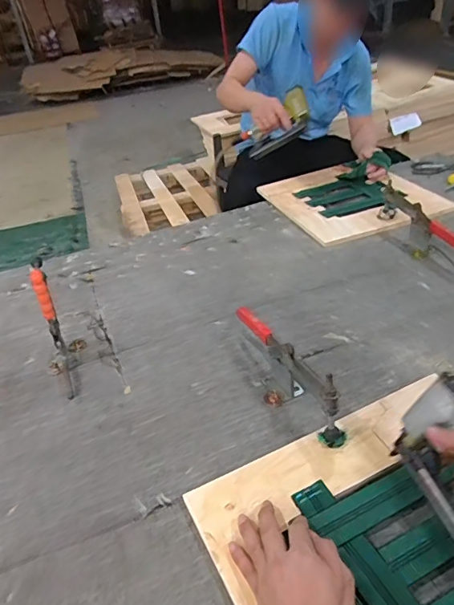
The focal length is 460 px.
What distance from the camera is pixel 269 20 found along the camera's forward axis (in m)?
1.480

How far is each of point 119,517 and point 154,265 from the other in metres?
0.666

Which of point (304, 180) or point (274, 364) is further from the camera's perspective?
point (304, 180)

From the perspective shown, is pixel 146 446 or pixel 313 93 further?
pixel 313 93

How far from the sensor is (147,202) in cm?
252.1

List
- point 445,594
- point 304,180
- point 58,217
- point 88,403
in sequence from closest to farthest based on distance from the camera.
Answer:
point 445,594
point 88,403
point 304,180
point 58,217

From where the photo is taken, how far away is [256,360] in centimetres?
84.3

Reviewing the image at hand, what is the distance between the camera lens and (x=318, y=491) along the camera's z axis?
1.969 feet

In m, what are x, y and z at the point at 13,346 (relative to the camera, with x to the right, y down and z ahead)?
(-0.444, 0.091, 0.954)

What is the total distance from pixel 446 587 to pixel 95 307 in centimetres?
81.1

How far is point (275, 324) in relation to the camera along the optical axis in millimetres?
915

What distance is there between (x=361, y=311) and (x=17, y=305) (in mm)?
763

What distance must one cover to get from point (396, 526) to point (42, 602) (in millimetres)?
437

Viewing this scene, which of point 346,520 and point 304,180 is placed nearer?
point 346,520

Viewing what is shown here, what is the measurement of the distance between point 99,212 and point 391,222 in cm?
193.9

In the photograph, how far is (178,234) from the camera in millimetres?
1285

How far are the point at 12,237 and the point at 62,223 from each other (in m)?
0.285

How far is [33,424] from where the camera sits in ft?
2.531

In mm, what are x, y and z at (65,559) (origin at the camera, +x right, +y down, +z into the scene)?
(-204, 325, 580)

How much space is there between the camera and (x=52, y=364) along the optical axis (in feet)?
2.874

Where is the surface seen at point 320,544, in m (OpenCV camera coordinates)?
(0.102, 0.263, 0.499)

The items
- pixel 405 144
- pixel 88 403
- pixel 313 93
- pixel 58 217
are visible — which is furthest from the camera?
pixel 58 217

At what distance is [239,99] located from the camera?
1362 millimetres
